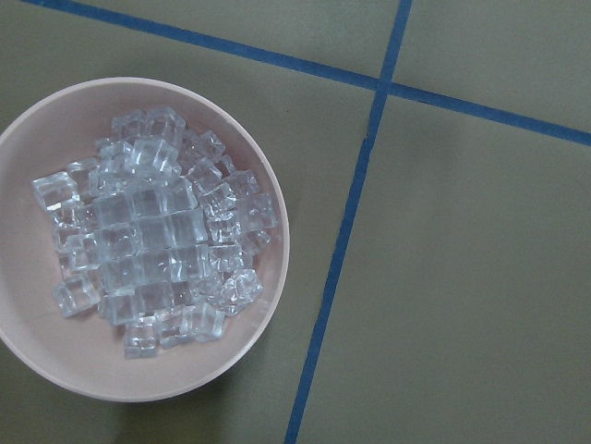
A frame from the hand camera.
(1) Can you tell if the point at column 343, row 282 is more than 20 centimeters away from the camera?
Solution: Yes
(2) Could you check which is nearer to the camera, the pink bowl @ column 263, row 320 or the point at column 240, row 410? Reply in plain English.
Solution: Between the point at column 240, row 410 and the pink bowl @ column 263, row 320, the nearer to the camera turns out to be the pink bowl @ column 263, row 320.
